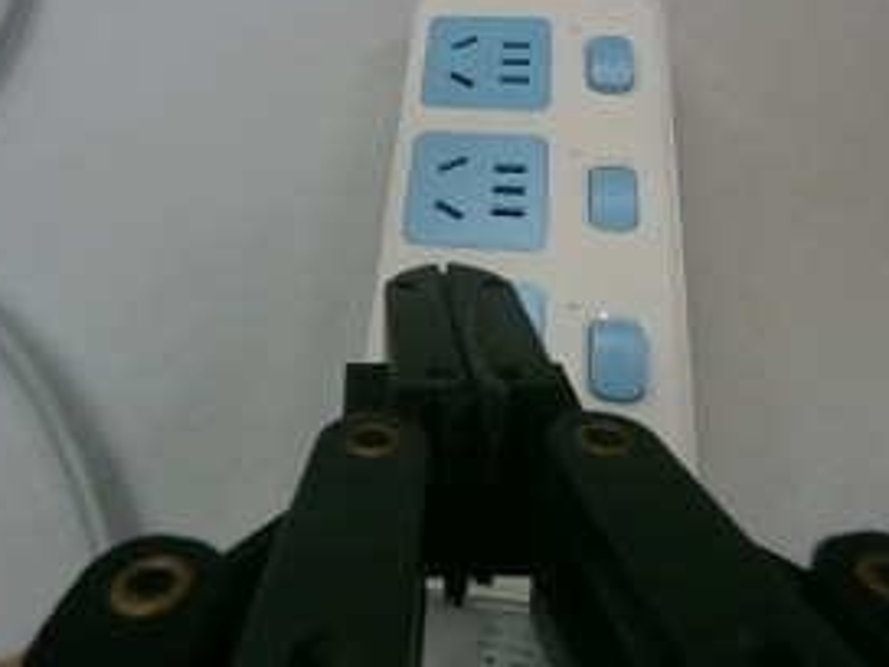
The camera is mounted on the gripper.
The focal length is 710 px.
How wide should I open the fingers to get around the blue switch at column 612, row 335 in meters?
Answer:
0.012
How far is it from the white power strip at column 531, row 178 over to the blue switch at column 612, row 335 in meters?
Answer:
0.045
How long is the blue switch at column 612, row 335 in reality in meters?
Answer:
0.018
